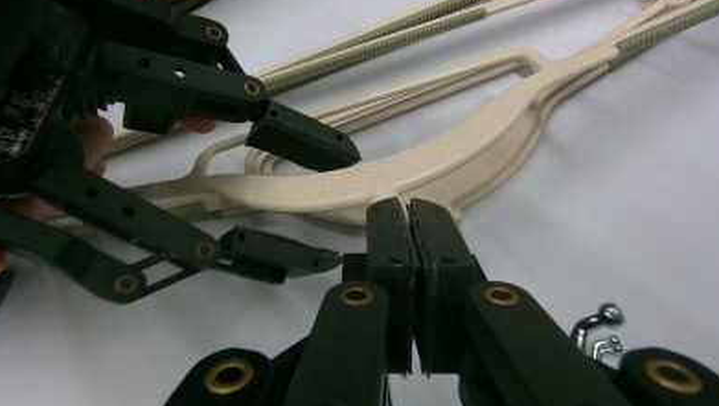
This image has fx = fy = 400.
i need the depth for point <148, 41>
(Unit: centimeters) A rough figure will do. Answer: ~14 centimeters
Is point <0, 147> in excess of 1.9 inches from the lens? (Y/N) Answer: Y
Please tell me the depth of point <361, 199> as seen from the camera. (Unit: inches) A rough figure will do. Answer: ~5 inches
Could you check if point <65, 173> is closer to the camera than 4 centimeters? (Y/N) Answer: N
